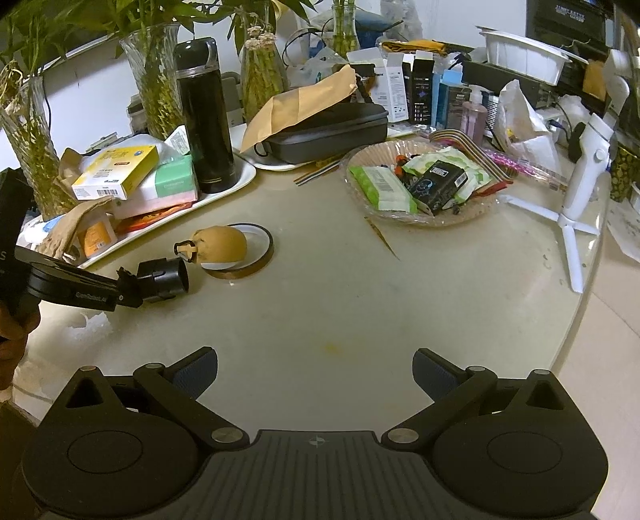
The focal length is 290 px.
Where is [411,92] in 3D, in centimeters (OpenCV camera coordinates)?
(20.9, -40.5, 54.1)

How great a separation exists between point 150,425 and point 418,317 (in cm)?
24.7

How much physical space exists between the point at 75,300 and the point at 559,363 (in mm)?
425

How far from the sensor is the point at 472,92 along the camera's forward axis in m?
0.454

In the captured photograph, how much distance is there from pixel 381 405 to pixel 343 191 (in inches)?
12.25

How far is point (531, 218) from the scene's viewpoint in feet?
1.192

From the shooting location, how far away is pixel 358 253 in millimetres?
329

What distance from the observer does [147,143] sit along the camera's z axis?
0.394 m

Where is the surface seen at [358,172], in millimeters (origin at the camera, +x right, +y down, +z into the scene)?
(58, -147, 397)

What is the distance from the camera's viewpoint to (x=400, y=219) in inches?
13.50

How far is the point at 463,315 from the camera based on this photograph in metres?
0.261

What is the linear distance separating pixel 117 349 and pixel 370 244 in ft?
0.982

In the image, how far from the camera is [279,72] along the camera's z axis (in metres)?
0.515

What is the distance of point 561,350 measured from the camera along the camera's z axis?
221 mm

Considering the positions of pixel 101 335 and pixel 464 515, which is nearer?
pixel 464 515

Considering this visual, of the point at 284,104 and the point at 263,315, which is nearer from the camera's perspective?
the point at 263,315

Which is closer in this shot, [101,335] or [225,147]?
[101,335]

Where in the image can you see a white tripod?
[579, 200]
